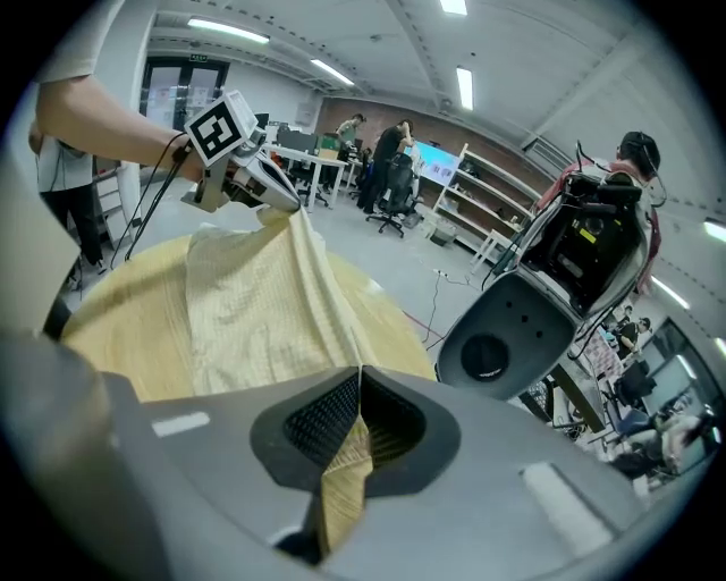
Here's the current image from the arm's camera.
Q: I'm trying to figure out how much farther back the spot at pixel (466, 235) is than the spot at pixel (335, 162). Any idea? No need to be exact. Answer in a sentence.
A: With the spot at pixel (335, 162) set to zero depth, the spot at pixel (466, 235) sits at 1.7m.
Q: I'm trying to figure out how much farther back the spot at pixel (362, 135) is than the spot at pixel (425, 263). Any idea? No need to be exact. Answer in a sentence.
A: With the spot at pixel (425, 263) set to zero depth, the spot at pixel (362, 135) sits at 1.7m.
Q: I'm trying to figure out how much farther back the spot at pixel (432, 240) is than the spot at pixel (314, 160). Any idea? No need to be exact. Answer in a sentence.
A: With the spot at pixel (314, 160) set to zero depth, the spot at pixel (432, 240) sits at 1.4m.
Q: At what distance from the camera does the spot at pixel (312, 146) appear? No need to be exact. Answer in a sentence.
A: The spot at pixel (312, 146) lies at roughly 1.9m from the camera.
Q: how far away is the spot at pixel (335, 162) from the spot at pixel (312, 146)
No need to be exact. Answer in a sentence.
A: From the spot at pixel (312, 146) to the spot at pixel (335, 162) it is 0.4m.
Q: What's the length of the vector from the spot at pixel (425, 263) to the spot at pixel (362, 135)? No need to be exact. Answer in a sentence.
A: The estimated distance from the spot at pixel (362, 135) to the spot at pixel (425, 263) is 4.5m.
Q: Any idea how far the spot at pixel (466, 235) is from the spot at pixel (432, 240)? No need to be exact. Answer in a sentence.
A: As the crow flies, the spot at pixel (466, 235) to the spot at pixel (432, 240) is 1.3m.
